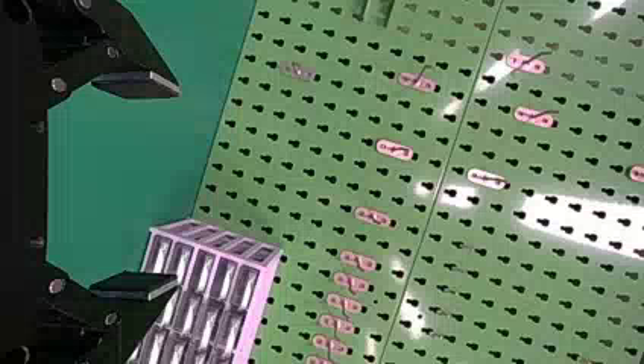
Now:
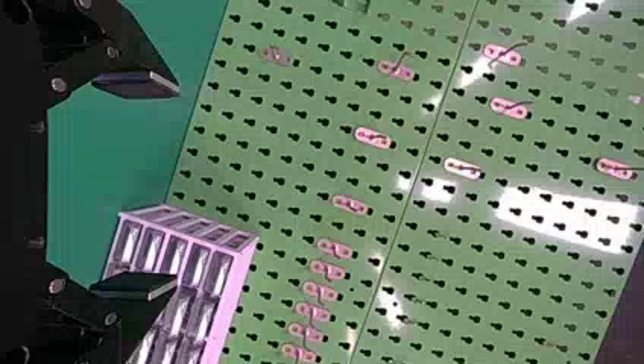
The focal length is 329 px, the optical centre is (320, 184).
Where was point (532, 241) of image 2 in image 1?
[561, 253]
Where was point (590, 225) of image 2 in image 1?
[623, 235]
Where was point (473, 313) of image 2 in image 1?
[501, 326]
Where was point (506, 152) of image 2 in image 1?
[532, 161]
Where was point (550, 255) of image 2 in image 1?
[582, 267]
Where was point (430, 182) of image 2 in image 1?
[454, 193]
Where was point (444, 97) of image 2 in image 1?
[466, 108]
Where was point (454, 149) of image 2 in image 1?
[478, 159]
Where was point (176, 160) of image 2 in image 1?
[202, 174]
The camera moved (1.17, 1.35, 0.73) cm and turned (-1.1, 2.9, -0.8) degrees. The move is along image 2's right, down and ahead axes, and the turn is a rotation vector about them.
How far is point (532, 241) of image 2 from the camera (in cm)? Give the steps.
Same point in image 1: (561, 253)
Lens distortion: small
Corrected for the turn = (561, 253) rotated by (1.1, -2.9, 0.8) degrees = (535, 247)
Parallax in y = 247 - 241 = 6 px, too small to triangulate
Depth ~ 71.6 cm
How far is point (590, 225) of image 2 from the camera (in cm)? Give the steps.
Same point in image 1: (623, 235)
Lens distortion: small
Corrected for the turn = (623, 235) rotated by (1.1, -2.9, 0.8) degrees = (592, 230)
Parallax in y = 230 - 225 = 5 px, too small to triangulate
Depth ~ 69.3 cm
